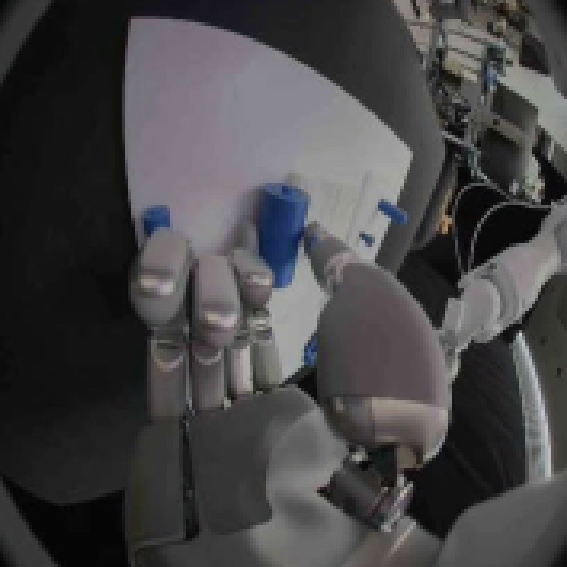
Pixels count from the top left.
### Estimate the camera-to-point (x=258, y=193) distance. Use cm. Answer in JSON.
{"result_cm": 12.4}

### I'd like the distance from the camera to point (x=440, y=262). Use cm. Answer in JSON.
{"result_cm": 220.3}

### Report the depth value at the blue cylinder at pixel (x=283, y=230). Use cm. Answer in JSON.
{"result_cm": 11.8}

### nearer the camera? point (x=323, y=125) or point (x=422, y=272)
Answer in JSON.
{"result": "point (x=323, y=125)"}

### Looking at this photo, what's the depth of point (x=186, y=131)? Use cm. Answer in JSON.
{"result_cm": 7.6}

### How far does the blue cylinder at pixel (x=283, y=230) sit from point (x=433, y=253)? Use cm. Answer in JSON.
{"result_cm": 315.1}

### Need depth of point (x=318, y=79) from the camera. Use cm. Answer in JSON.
{"result_cm": 10.2}

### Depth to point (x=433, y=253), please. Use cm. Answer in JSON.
{"result_cm": 227.6}

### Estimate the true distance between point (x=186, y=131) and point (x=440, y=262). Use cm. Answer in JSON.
{"result_cm": 320.9}

